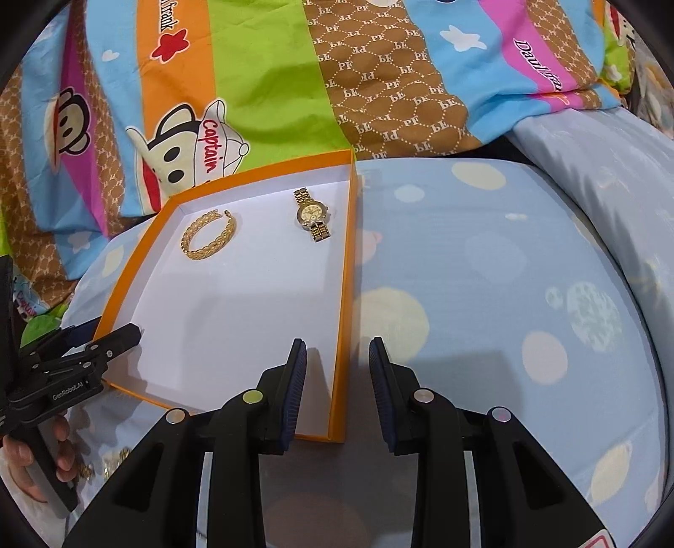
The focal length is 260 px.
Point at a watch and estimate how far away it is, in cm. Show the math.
Pixel: (312, 212)
Opposite edges: (296, 216), (327, 212)
Apparent span = √((327 − 296)² + (216 − 212)²) = 31 px
Real span ≈ 2.4 cm
Depth = focal length × real span / apparent span = 260 × 2.4 / 31 = 20.1 cm
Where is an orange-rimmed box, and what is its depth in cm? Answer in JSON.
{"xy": [216, 320], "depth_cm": 16.1}
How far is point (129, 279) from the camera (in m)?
0.184
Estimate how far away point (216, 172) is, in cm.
30.5
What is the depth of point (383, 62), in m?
0.230
